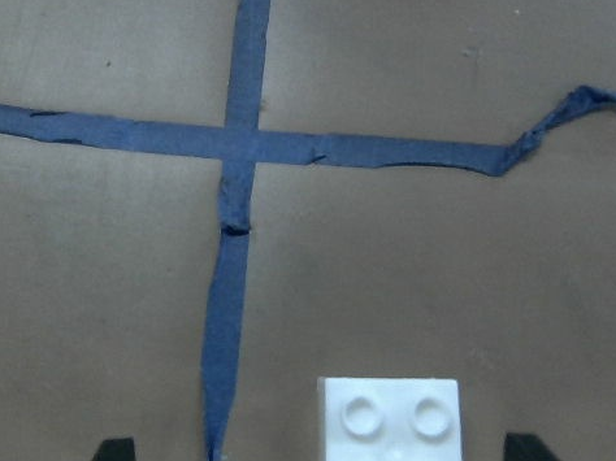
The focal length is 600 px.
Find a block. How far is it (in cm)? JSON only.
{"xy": [391, 447], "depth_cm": 14.3}
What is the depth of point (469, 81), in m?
0.187
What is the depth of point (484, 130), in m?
0.183
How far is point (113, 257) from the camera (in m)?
0.173
